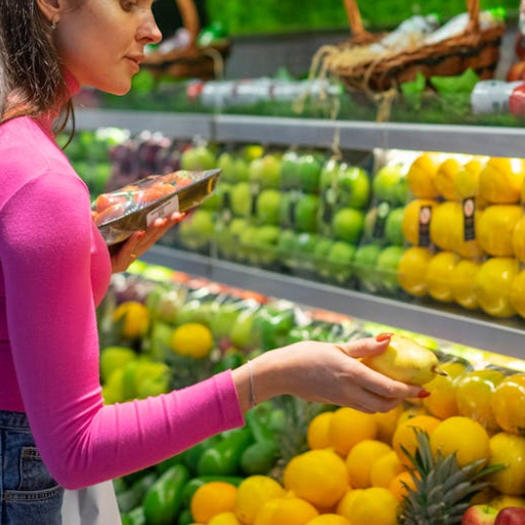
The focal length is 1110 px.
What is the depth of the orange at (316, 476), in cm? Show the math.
Opposite edges: (282, 480), (349, 480)
Physical size ≈ 14.0 cm
Size in pixels = 349 - 282 = 67 px
Distance = focal length · physical size / size in pixels = 1110 · 14.0 / 67 = 231.9 cm
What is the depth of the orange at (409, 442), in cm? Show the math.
Opposite edges: (431, 416), (398, 459)
Physical size ≈ 10.9 cm
Size in pixels = √((431 - 398)² + (459 - 416)²) = 54 px
Distance = focal length · physical size / size in pixels = 1110 · 10.9 / 54 = 224.1 cm
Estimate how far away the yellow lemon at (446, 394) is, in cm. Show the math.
Opposite edges: (450, 361), (440, 418)
Physical size ≈ 11.7 cm
Size in pixels = √((450 - 440)² + (418 - 361)²) = 58 px
Distance = focal length · physical size / size in pixels = 1110 · 11.7 / 58 = 223.9 cm
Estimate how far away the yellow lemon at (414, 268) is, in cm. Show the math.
Opposite edges: (417, 246), (410, 294)
Physical size ≈ 11.2 cm
Size in pixels = √((417 - 410)² + (294 - 246)²) = 49 px
Distance = focal length · physical size / size in pixels = 1110 · 11.2 / 49 = 253.7 cm
